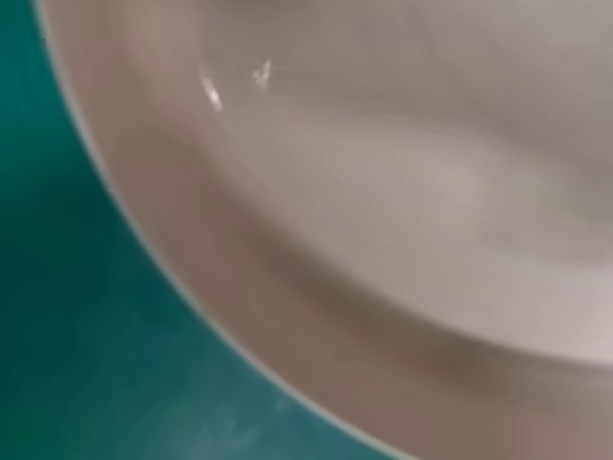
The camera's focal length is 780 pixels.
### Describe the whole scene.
A pale, round dish with a wide rim fills most of the view, seen close up. It rests on a green surface that shows at the left and bottom. A few small bright reflections gleam on the dish.

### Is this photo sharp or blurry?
It is blurry, with soft edges and little fine detail.

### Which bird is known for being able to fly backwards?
The hummingbird can fly backwards.

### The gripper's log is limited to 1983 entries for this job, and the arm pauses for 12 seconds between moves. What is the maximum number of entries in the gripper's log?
1983 entries

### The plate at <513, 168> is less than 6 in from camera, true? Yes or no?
Yes

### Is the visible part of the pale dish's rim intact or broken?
Intact

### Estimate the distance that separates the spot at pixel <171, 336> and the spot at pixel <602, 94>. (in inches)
Measured point to point, the spot at pixel <171, 336> and the spot at pixel <602, 94> are 3.1 in apart.

